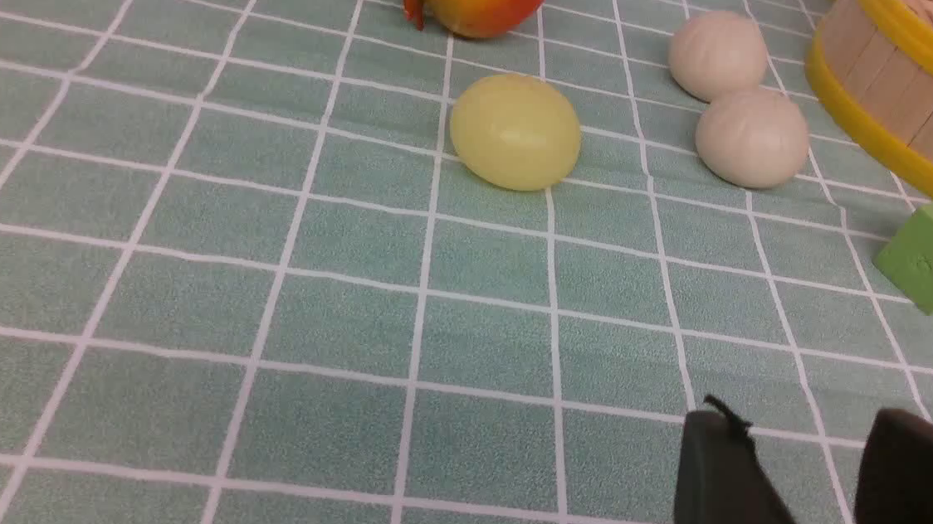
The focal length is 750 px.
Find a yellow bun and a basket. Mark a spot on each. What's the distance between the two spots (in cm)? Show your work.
Yellow bun: at (515, 123), depth ≈ 28.8 cm
Basket: at (921, 65), depth ≈ 37.2 cm
Difference across the image ≈ 20.6 cm
Depth difference = 37.2 - 28.8 = 8.4 cm
Straight-line distance = sqrt(difference across the image^2 + depth difference^2) = sqrt(20.6^2 + 8.4^2) = 22.2 cm
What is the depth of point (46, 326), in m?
0.22
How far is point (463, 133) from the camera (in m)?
0.29
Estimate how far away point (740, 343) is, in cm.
28.4
